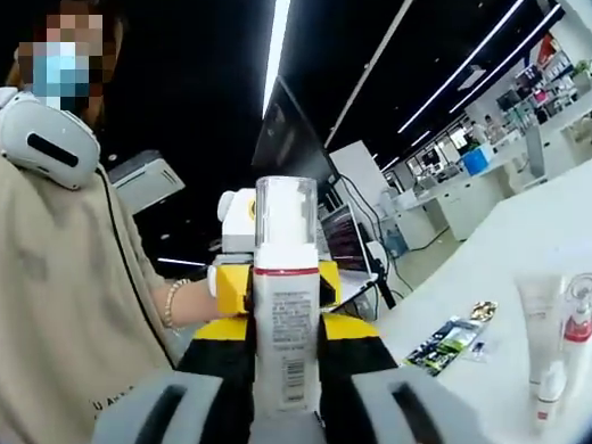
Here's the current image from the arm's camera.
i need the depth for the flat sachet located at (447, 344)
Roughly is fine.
The depth of the flat sachet located at (447, 344) is 14 in.
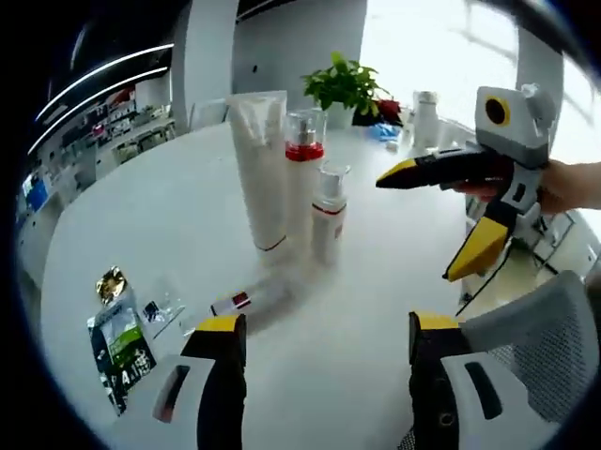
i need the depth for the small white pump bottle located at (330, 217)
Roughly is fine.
The depth of the small white pump bottle located at (330, 217) is 7 in.
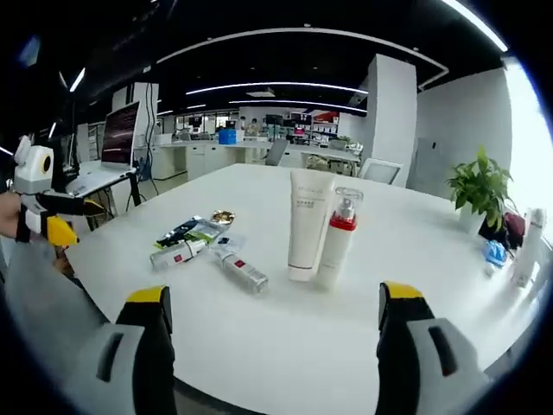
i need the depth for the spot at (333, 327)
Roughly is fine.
The depth of the spot at (333, 327) is 8 in.
